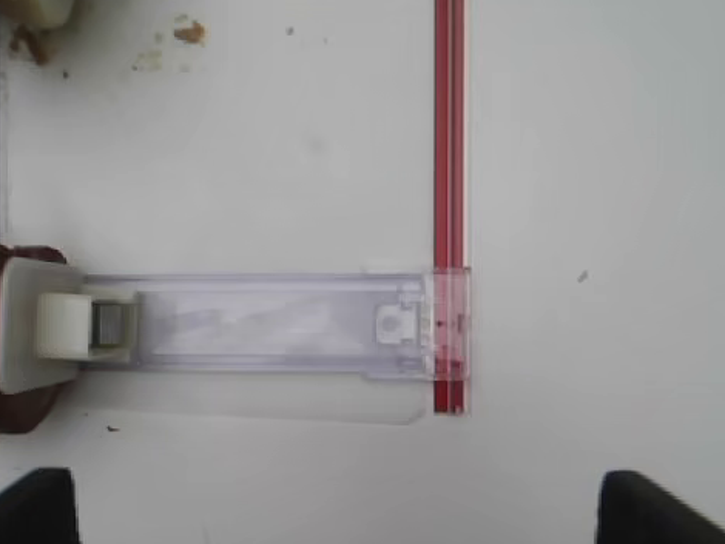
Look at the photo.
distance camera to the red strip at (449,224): 25.5 centimetres
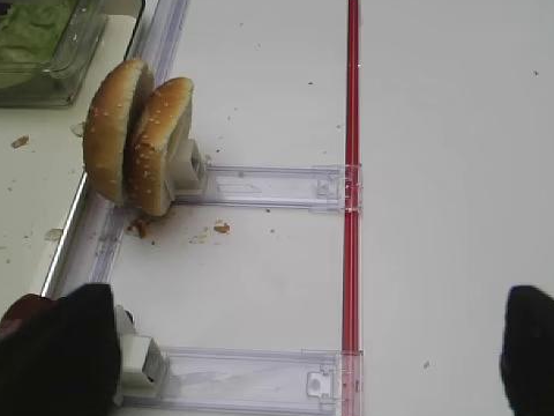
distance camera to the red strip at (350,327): 34.5 centimetres
